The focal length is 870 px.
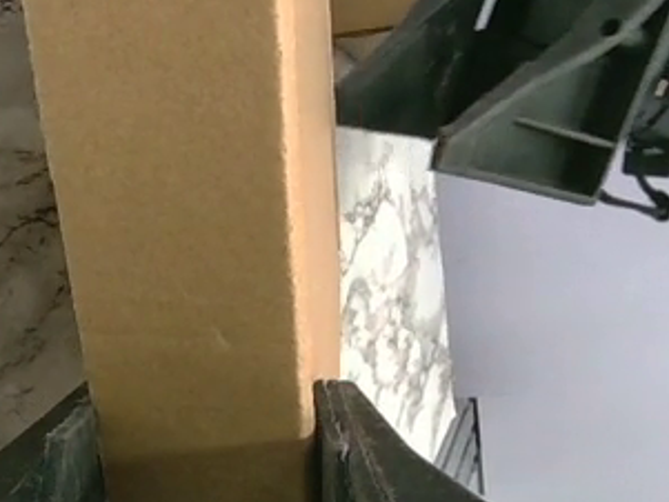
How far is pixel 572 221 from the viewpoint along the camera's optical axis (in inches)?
27.57

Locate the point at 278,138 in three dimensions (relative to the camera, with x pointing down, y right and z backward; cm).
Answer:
(-1.3, -0.7, -10.5)

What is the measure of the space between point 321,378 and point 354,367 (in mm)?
307

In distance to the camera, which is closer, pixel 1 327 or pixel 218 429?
pixel 218 429

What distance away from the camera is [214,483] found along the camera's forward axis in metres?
0.12

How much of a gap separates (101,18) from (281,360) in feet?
0.16

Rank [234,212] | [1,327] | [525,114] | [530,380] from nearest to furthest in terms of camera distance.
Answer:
[234,212] → [1,327] → [525,114] → [530,380]

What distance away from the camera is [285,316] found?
0.11 m

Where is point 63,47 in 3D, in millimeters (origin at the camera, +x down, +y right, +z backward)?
(-24, -32, -101)

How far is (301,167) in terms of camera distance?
0.11 metres

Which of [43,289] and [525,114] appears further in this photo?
[525,114]

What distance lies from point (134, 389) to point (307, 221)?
0.03 metres

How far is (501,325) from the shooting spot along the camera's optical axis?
2.409 feet

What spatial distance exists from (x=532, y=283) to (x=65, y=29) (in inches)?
25.57

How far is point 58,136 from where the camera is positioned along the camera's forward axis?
10.5 centimetres

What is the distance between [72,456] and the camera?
0.338ft

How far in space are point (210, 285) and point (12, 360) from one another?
0.09m

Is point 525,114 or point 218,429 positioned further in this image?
point 525,114

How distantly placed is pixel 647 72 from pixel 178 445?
26.4 cm

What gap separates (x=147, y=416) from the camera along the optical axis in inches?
4.70

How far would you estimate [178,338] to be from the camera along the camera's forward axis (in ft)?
0.38

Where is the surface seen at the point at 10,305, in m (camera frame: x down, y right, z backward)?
(0.012, -0.071, -0.184)

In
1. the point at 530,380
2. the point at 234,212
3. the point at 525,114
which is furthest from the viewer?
the point at 530,380
